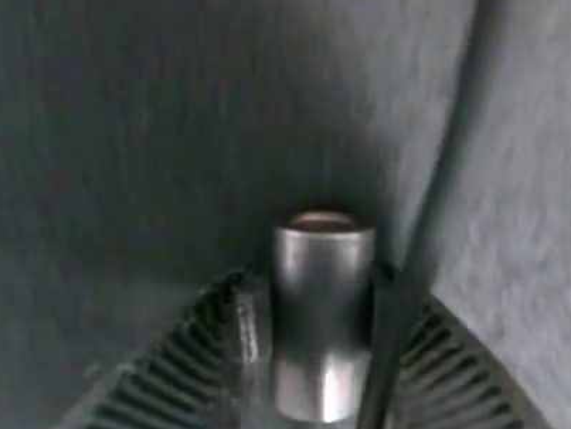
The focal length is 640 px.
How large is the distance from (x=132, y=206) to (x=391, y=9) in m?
0.07

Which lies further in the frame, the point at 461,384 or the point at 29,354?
the point at 29,354

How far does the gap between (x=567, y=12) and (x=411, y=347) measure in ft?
0.22

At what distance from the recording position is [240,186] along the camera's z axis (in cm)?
13.2

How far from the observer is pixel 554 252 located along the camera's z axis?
0.418 ft

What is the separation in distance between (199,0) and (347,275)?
0.06 m

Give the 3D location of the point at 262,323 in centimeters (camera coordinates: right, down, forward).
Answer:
(-0.4, 2.0, 12.0)

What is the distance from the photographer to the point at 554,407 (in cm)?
13.7

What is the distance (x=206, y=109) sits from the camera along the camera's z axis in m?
0.13

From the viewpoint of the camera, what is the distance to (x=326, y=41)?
0.12 metres

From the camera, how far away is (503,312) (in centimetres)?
13.3

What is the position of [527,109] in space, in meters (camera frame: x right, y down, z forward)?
(0.046, -0.020, 0.120)

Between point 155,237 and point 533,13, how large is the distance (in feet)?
0.29

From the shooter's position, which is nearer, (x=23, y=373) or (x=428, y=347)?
(x=428, y=347)

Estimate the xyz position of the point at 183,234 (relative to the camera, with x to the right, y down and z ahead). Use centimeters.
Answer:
(-2.1, 0.4, 13.7)

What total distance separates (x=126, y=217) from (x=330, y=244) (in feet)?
0.16

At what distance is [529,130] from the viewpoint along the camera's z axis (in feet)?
0.40

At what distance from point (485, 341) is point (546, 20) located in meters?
0.07

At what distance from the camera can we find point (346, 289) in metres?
0.12

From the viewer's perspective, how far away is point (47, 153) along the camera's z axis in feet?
0.45
